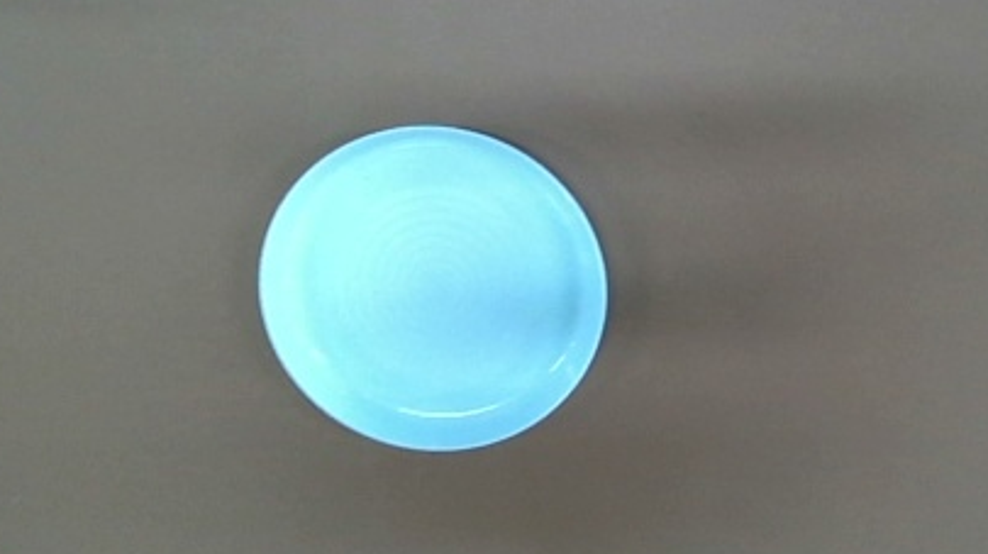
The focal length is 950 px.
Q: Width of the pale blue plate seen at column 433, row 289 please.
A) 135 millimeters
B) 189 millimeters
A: B)
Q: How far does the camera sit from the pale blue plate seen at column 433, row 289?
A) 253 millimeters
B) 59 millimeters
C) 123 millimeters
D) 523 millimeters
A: D)
